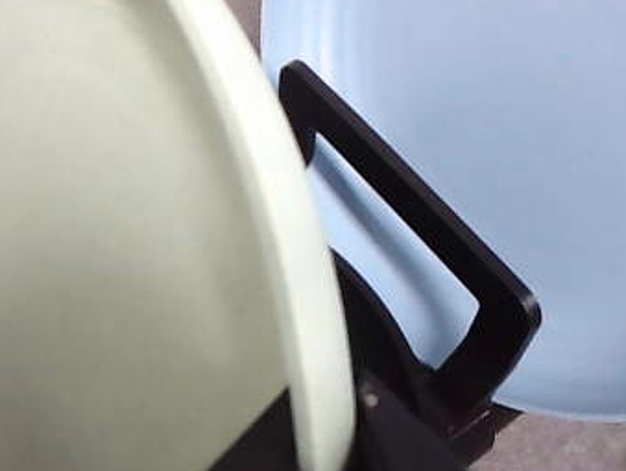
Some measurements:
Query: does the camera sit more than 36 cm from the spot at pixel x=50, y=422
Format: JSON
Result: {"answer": false}
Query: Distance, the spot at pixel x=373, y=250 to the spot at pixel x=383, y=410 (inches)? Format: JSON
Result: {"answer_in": 6.1}
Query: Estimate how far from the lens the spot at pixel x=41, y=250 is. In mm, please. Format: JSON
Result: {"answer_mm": 177}
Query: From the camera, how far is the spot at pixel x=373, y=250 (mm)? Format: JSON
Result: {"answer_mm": 269}
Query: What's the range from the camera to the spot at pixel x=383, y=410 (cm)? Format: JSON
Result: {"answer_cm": 11.5}
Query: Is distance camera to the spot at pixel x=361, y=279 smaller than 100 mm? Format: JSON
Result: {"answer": false}
